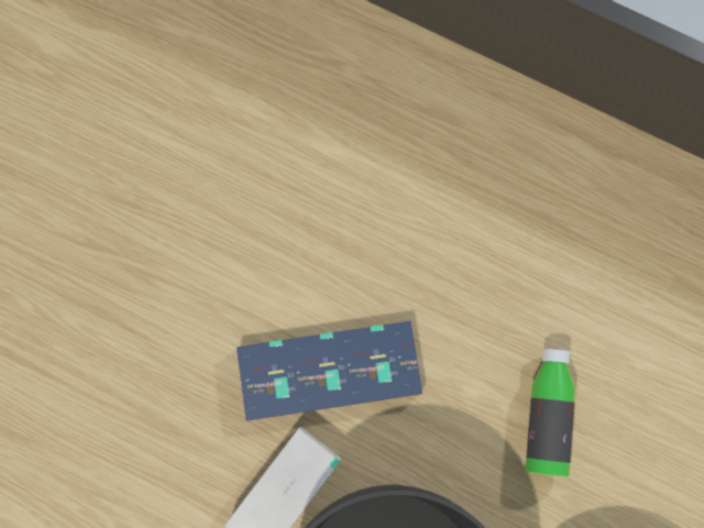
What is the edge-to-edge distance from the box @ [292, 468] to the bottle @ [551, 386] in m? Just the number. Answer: 0.209
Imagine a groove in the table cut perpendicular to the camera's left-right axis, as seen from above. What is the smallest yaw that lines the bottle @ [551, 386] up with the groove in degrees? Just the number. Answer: 3
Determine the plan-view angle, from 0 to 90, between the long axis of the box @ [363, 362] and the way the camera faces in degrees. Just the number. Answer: 78
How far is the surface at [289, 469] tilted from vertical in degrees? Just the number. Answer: 90
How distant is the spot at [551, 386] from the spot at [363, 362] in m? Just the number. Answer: 0.212
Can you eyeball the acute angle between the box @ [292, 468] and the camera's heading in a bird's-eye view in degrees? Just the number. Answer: 34
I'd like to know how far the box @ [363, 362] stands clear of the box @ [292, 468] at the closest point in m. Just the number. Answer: 0.016
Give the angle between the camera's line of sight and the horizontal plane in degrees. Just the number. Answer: 81
